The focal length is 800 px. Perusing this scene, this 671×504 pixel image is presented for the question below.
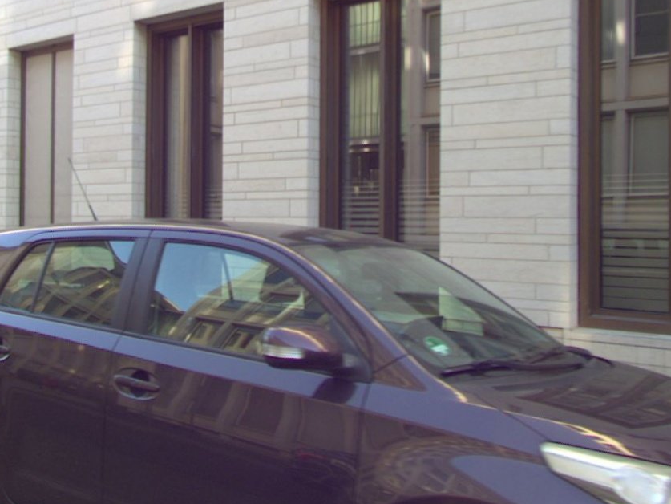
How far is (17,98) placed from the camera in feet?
33.1

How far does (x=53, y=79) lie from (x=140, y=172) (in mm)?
2120

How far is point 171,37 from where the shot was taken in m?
9.17

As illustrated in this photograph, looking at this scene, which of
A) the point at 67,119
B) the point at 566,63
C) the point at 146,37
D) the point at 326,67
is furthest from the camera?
the point at 67,119

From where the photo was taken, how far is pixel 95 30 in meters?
9.08

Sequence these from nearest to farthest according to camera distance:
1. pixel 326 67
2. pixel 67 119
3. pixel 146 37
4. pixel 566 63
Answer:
pixel 566 63 < pixel 326 67 < pixel 146 37 < pixel 67 119

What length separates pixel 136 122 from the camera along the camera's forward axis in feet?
29.0

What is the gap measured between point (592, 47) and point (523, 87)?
1.90 ft

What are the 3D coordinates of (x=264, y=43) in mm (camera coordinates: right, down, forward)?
(-700, -1990, 7766)

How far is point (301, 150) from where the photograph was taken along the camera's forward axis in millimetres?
7605

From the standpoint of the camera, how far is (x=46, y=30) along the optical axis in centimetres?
952

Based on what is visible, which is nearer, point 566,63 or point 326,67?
point 566,63

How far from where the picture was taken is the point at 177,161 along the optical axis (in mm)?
9282

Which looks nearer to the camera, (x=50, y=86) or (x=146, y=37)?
(x=146, y=37)

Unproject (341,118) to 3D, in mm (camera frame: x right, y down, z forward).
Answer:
(52, -1265, 7839)

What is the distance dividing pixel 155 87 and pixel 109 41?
768 mm

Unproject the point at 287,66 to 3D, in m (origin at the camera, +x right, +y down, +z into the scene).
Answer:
(-0.47, -1.74, 7.65)

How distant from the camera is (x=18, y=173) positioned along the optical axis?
10.2 m

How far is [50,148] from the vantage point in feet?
32.5

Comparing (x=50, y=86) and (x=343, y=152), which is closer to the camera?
(x=343, y=152)

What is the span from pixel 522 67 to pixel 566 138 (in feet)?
2.16

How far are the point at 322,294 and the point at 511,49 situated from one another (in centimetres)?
334

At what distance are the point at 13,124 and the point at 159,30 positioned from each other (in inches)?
105
